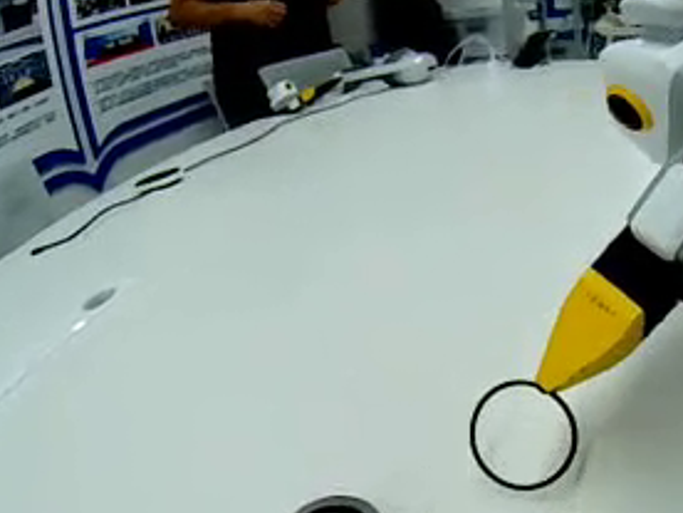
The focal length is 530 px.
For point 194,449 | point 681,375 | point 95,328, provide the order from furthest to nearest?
point 95,328, point 194,449, point 681,375

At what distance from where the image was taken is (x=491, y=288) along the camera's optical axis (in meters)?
0.328

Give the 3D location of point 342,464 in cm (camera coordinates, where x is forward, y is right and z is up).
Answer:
(22.5, -0.2, -9.2)

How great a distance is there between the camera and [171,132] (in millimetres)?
2469

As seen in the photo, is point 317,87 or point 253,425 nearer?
point 253,425

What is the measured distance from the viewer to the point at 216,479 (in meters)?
0.237

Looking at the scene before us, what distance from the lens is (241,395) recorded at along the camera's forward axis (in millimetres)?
294

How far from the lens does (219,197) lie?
2.392 ft

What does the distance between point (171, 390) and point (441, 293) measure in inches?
7.33

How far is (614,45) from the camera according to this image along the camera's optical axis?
0.666ft

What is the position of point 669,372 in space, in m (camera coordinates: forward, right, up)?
(0.215, 0.158, -0.054)

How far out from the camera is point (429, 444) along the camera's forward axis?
0.727 feet

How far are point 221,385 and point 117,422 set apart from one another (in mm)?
76

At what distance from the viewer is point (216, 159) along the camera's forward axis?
1.005m

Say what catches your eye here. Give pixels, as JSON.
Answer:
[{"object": "ring", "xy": [523, 432]}]

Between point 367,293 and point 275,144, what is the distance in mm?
664

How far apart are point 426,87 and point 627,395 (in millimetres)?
1157

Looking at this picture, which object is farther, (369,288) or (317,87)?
(317,87)
